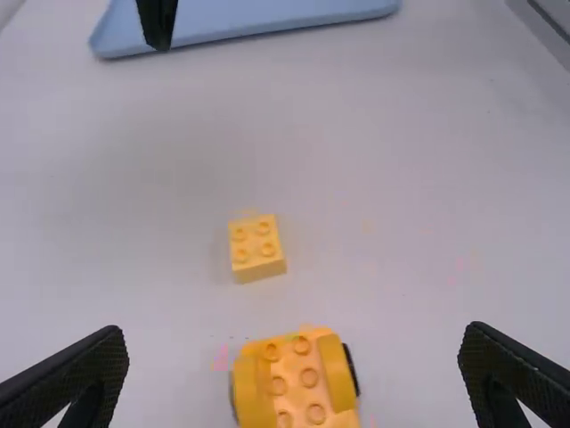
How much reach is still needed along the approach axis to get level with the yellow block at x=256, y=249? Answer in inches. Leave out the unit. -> 4.6
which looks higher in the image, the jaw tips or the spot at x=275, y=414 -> the jaw tips
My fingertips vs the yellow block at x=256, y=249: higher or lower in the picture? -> lower
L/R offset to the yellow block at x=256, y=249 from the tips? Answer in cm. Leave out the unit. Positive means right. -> -2.3
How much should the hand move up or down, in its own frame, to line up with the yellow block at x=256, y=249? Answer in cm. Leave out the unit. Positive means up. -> -4.1
